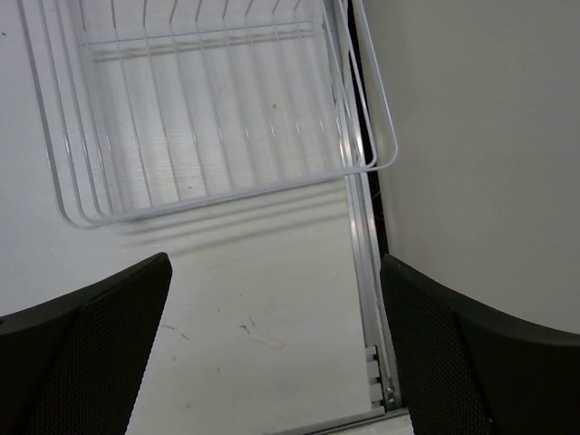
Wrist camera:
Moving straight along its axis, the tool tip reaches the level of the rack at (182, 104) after 29.5 cm.
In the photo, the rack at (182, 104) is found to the left of the gripper.
